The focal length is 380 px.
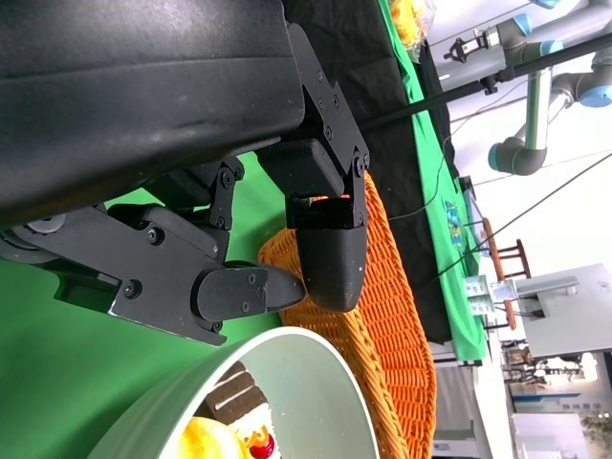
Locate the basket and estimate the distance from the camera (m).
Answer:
[393, 324], 0.468 m

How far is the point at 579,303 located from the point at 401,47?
1089mm

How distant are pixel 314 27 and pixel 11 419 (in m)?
0.863

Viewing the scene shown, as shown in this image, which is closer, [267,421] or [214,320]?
[214,320]

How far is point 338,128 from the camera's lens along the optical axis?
12.0cm

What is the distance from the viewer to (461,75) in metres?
1.663

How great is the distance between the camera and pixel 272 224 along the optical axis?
38.3cm

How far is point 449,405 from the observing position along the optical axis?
1258 mm

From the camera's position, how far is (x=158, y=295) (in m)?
0.087

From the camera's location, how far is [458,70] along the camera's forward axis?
1.636 m

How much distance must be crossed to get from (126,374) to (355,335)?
0.525ft

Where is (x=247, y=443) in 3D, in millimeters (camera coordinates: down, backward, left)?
(112, -195, 35)

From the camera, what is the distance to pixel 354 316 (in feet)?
0.955

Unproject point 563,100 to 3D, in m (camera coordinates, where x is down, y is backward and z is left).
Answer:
(-0.572, -1.630, -1.109)

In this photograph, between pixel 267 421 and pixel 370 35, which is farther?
pixel 370 35

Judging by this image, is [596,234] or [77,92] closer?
[77,92]

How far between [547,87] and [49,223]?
5.162 ft

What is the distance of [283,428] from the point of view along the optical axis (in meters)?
0.285
